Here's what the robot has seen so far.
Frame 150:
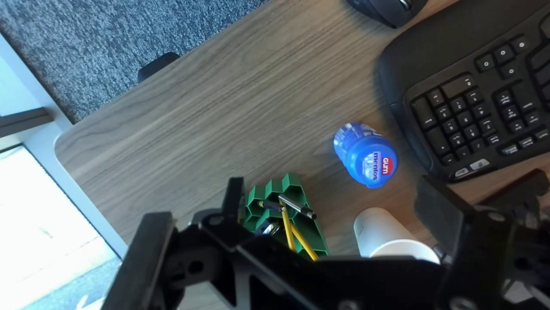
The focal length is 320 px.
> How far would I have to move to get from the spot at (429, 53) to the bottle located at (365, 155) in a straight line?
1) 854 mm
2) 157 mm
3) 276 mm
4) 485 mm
2)
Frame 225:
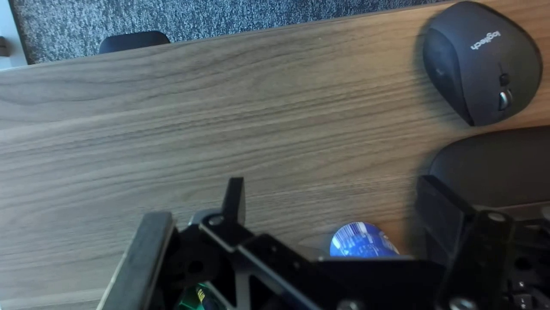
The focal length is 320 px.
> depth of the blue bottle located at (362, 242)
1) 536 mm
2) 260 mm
2)
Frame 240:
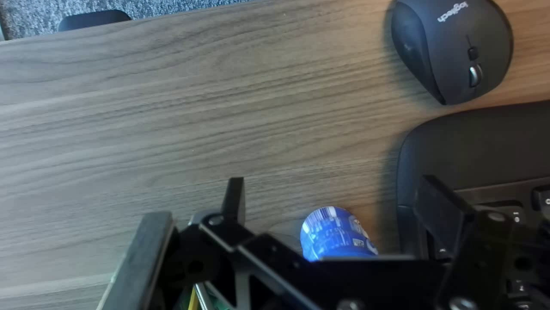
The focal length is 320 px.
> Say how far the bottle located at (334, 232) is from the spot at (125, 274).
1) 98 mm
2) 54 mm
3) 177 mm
3)
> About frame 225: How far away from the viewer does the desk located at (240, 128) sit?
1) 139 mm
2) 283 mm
2)
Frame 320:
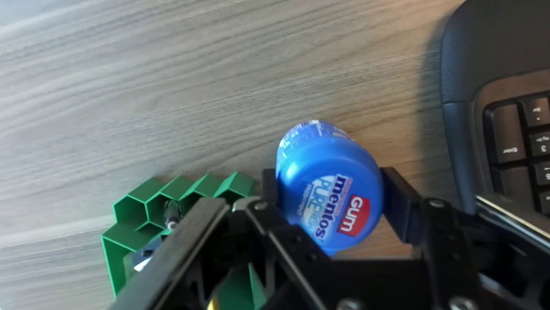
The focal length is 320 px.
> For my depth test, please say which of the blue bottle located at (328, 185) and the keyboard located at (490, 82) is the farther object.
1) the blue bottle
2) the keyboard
2)
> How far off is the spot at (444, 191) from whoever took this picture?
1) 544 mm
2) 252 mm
2)
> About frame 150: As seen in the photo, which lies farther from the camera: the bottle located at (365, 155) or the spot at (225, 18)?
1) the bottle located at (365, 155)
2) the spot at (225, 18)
2)
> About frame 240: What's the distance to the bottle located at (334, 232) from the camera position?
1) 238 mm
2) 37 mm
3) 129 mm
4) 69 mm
1)
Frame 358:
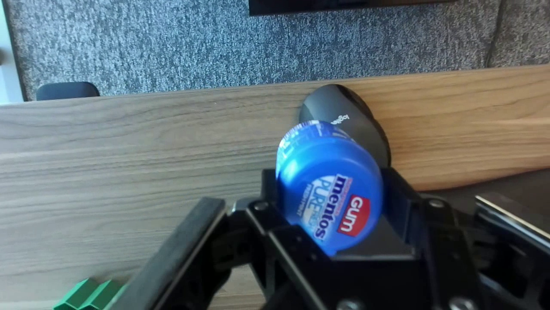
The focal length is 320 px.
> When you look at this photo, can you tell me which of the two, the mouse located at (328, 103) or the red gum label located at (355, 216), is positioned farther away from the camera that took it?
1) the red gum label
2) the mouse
2)
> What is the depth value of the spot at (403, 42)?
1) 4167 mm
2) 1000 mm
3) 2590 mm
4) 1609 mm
2)
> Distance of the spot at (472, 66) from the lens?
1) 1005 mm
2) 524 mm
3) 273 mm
1)
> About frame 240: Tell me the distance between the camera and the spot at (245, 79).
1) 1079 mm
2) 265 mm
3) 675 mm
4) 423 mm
2)
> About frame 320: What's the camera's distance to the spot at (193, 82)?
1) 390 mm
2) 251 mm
2)
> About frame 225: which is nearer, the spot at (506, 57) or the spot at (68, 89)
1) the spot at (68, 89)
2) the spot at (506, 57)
2)
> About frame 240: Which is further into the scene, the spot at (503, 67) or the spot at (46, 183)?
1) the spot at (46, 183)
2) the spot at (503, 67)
1)
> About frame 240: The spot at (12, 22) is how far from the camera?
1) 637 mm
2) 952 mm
2)
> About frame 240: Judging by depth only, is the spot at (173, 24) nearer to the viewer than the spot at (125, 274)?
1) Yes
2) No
2)
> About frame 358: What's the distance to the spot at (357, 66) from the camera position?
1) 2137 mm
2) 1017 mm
2)
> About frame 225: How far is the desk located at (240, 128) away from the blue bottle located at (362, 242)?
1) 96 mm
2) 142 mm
2)
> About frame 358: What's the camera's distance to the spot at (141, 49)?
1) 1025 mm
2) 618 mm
1)
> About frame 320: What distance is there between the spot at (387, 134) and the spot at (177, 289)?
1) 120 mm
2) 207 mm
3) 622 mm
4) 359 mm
2)
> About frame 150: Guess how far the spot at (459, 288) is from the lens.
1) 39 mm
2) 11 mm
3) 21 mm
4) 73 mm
4)
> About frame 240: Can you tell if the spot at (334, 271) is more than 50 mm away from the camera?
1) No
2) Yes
2)
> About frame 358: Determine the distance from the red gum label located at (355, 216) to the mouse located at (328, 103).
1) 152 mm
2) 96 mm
1)
